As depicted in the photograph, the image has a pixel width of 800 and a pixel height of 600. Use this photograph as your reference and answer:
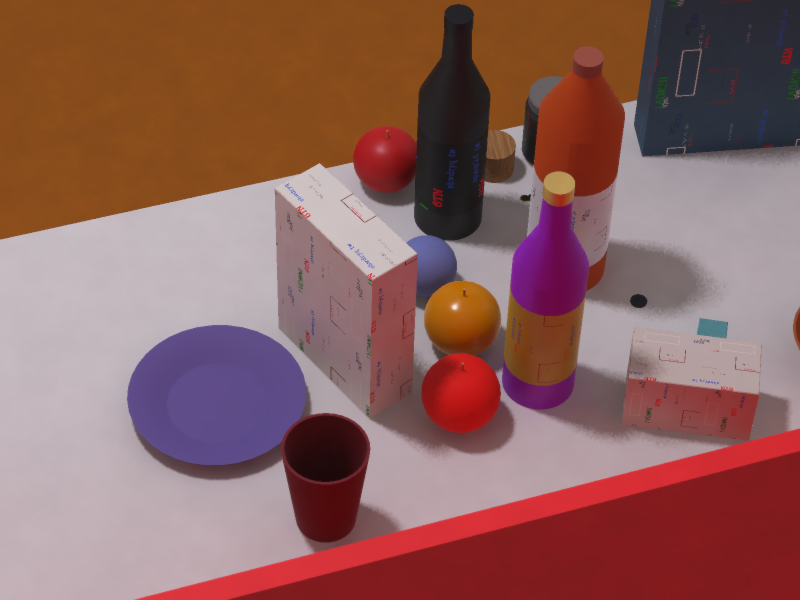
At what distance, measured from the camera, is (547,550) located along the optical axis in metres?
1.741

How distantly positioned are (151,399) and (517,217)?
1.559ft

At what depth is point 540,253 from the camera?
2218 mm

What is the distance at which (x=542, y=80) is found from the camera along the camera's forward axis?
256.0 cm

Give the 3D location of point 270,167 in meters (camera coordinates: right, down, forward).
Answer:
(-0.212, -0.217, 3.740)

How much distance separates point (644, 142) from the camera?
102.33 inches

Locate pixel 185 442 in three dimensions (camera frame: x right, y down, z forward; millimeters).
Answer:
(-218, 145, 2324)

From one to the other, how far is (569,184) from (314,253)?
10.79 inches

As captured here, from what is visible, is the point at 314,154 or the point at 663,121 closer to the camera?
the point at 663,121

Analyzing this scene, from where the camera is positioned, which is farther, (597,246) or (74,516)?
(597,246)

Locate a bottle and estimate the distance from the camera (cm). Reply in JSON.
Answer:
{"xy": [452, 136], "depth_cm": 240.2}

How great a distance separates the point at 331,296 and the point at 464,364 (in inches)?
6.02

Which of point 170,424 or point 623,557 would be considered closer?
point 623,557

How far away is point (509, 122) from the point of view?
3.821 meters

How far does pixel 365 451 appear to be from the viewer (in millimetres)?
2203

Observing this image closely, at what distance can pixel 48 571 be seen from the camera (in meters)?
2.229

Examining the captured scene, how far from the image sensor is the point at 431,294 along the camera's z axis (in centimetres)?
244.5

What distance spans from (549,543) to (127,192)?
207.1 centimetres

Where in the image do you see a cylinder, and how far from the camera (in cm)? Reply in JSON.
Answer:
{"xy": [499, 156], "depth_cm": 255.9}
